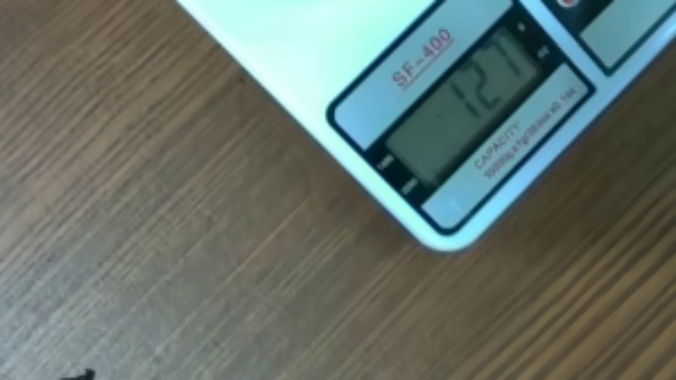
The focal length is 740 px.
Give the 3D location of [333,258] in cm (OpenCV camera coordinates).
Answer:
(-0.1, 2.3, 24.7)

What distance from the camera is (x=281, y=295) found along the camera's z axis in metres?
0.248

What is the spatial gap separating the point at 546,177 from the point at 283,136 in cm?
8.8

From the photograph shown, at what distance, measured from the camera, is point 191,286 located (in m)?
0.249

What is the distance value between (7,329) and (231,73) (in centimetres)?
10.6

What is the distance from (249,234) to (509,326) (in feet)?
0.303

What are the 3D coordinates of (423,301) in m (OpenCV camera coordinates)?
(0.029, 0.037, 0.247)

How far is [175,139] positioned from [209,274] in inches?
1.77

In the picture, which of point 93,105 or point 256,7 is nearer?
point 256,7

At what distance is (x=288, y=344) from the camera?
0.817 ft

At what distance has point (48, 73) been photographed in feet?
0.806

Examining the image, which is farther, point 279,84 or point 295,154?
point 295,154

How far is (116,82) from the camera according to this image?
0.245 meters

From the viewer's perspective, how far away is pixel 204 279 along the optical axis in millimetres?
248

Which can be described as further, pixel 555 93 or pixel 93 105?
pixel 93 105

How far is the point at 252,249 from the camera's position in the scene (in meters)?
0.247

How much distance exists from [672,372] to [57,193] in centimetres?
21.4

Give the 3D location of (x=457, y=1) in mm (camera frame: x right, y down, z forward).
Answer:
(36, -57, 217)

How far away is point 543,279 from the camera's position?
0.245 metres

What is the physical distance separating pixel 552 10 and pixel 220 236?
128 millimetres

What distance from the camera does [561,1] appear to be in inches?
8.63
